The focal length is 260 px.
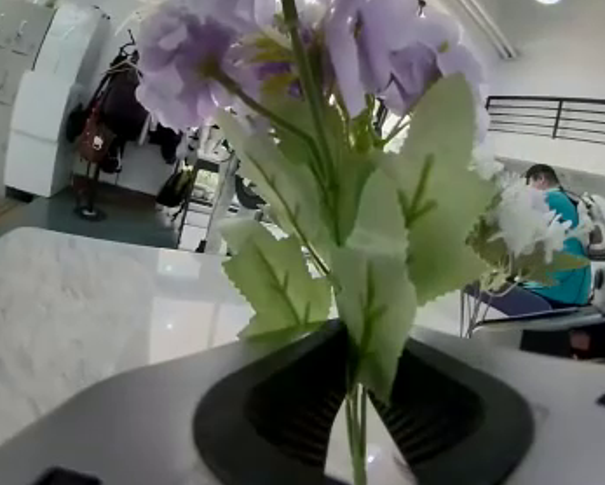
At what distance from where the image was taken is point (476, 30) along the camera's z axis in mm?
3556

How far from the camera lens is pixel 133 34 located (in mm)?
2049

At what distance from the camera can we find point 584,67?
2.445 m

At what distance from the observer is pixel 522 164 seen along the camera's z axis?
3.881m

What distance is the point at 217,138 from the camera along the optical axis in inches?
104.92

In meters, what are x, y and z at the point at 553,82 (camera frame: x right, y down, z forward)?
(4.801, -2.921, 3.053)

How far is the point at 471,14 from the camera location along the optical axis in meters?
3.288

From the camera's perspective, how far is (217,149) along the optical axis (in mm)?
2687

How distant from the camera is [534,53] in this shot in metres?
3.271

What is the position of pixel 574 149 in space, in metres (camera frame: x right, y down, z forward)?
(4.621, -1.401, 2.871)

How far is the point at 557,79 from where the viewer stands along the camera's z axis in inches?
117.20
